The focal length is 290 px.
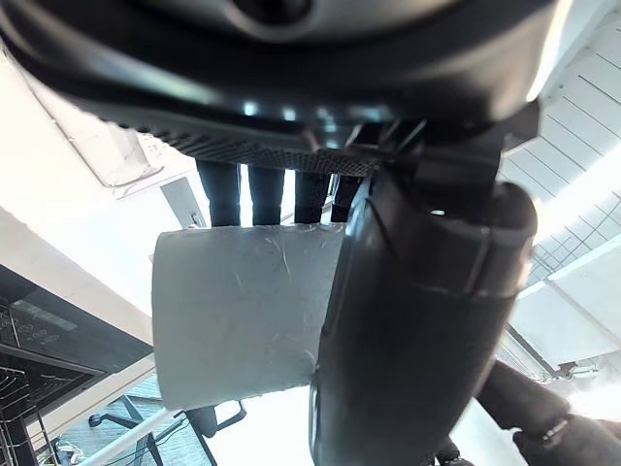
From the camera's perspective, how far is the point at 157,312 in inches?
4.13

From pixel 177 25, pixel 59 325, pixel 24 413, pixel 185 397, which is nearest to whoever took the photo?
pixel 177 25

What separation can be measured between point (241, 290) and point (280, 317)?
0.019 metres

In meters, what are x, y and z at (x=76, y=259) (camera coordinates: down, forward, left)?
(0.017, 0.324, 0.273)

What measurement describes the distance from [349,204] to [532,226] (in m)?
0.082

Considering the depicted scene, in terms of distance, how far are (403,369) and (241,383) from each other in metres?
0.073

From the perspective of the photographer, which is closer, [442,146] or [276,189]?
[442,146]

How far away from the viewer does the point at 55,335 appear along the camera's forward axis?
17.30 inches

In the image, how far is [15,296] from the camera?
32.1 centimetres

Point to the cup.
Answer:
[238,315]

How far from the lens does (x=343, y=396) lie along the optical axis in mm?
73

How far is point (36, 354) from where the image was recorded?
45.4 centimetres

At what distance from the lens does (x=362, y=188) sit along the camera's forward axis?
0.062m

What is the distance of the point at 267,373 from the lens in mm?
109

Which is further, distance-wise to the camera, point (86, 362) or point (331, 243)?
point (86, 362)

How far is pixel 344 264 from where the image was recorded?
2.59 inches

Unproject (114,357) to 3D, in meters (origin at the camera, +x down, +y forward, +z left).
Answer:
(0.228, 0.597, 0.423)
